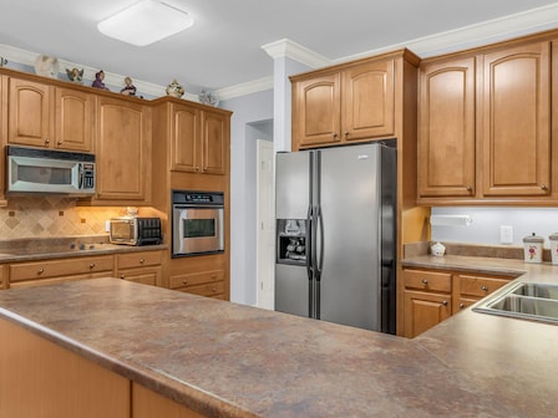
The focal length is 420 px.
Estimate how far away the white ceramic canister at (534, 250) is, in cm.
292.4
